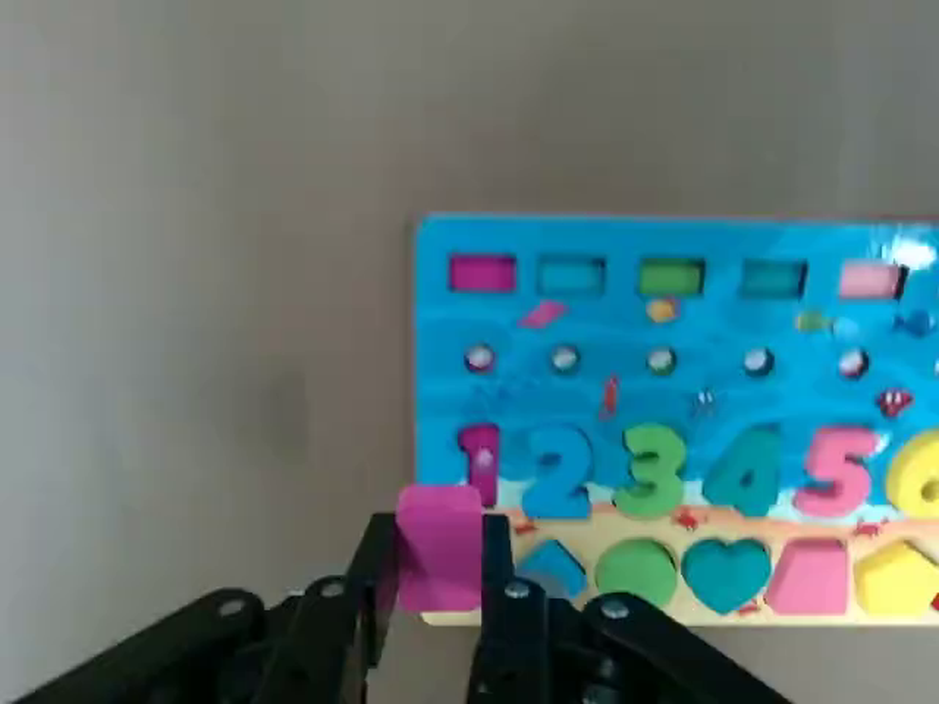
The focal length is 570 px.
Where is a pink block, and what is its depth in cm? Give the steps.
Location: (437, 519)
Endpoints: (439, 487), (439, 610)
Apparent size = 610 - 487 = 123 px
Physical size: about 3.3 cm
Distance from the camera = focal length * physical size / apparent size = 570 * 3.3 / 123 = 15.3 cm
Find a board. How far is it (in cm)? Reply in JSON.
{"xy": [693, 404], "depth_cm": 22.9}
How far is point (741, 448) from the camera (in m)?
0.230
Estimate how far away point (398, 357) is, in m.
0.228
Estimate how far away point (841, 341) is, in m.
0.223
